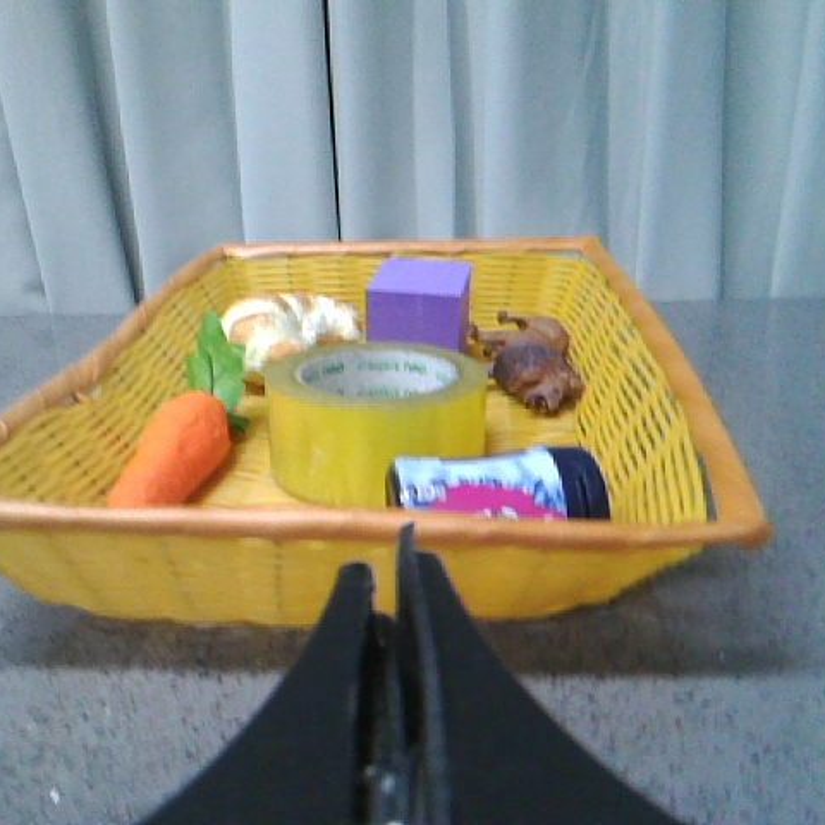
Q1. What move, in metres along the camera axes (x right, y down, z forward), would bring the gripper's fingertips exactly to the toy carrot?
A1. -0.094, -0.008, 0.285

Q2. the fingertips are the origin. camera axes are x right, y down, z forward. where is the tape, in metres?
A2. -0.013, -0.025, 0.256

